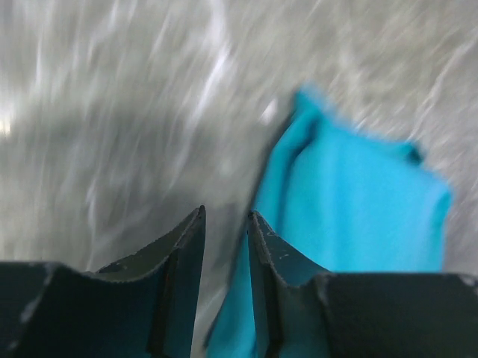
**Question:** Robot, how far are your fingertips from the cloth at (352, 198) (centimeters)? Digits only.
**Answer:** 9.1

